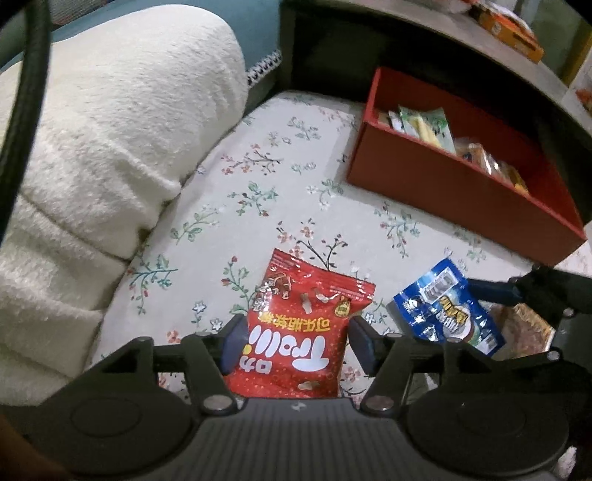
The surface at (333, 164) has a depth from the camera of 26 cm.
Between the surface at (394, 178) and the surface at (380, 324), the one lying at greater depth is the surface at (394, 178).
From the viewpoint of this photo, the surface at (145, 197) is 16 cm away.
